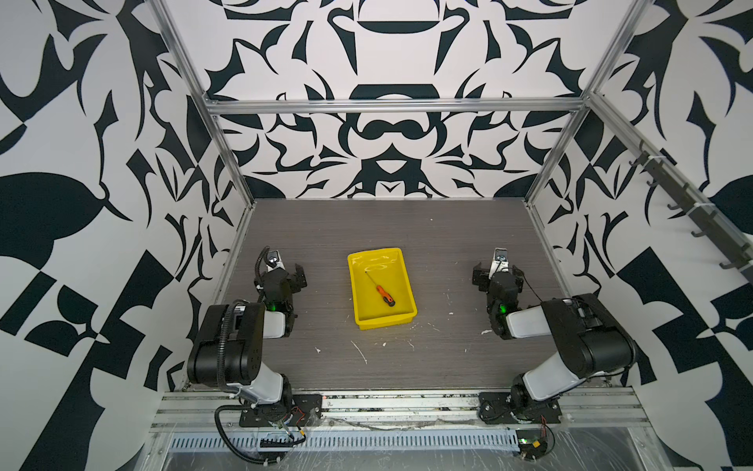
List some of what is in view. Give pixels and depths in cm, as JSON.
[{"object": "green circuit board", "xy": [532, 445], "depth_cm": 71.2}, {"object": "aluminium front rail", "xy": [619, 409], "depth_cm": 76.6}, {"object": "white slotted cable duct", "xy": [479, 440], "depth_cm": 71.6}]
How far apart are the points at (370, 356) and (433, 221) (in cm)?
56.8
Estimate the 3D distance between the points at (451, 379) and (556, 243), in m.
0.664
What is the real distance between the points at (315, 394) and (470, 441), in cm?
39.8
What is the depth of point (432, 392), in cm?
78.7
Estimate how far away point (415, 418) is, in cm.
74.5
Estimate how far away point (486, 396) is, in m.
0.769
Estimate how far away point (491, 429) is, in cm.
72.7
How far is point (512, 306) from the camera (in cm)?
74.7
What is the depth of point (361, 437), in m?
0.721
